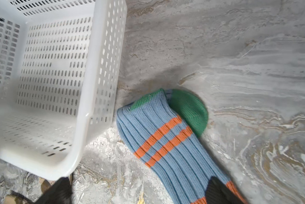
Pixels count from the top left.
Figure out whether the white perforated plastic basket at (x=35, y=58) lies left or right of the hand. Tell me briefly. Looks like left.
If we only count the gripper's forward direction, how far is the white perforated plastic basket at (x=35, y=58) from the fingertips (inches)? Tell me briefly. About 10.8 inches, forward only.
